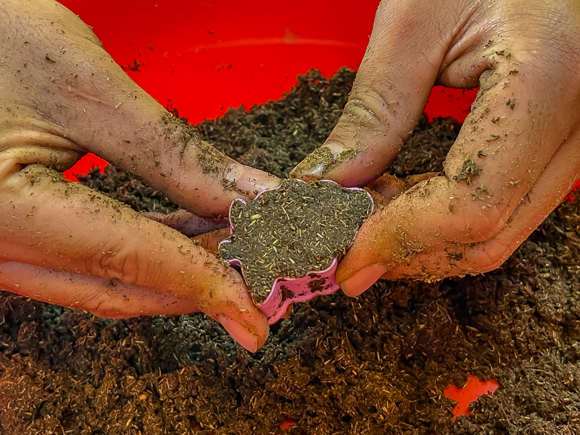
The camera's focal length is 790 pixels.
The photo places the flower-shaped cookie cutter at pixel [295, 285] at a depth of 9.4 in.
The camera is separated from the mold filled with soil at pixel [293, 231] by 9.3 in.
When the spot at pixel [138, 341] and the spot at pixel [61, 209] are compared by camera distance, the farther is the spot at pixel [138, 341].
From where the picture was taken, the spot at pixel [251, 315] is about 9.3 in away.
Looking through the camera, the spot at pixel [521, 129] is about 8.7 in away.
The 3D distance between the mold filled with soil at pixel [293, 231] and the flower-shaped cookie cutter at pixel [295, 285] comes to 0.6 in.
